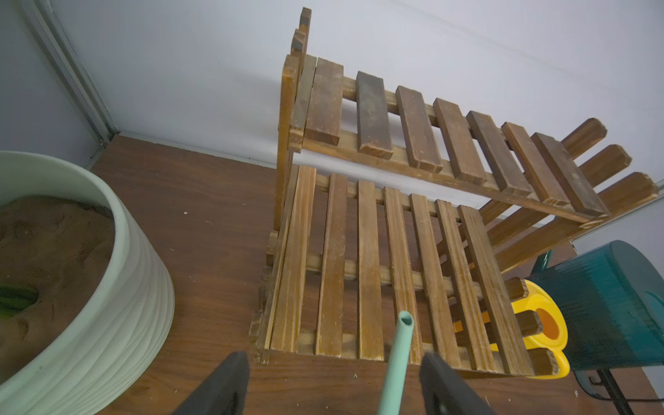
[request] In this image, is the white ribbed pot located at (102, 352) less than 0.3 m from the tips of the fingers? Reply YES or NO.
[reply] YES.
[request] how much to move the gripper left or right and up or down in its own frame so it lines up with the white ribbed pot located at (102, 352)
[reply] Left 0.181 m, down 0.077 m.
